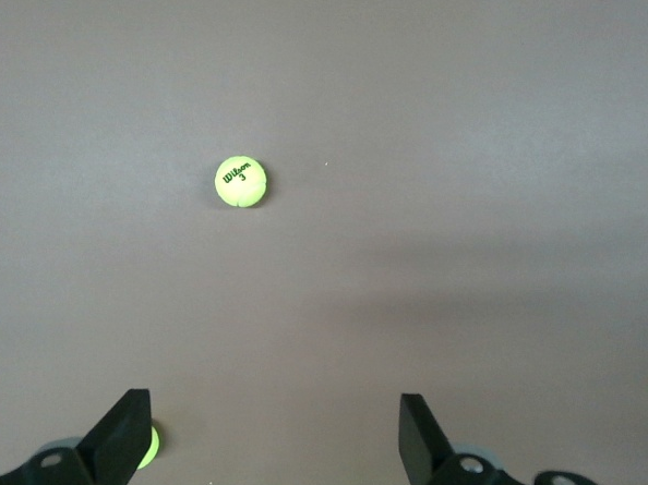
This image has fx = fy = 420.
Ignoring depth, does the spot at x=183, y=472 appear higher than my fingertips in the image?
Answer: no
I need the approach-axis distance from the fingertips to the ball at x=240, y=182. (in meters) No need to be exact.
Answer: about 0.40 meters
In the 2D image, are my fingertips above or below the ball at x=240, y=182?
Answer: below
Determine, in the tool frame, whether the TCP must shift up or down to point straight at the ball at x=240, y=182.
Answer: up
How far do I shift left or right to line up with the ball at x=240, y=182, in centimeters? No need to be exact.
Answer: left 7 centimeters
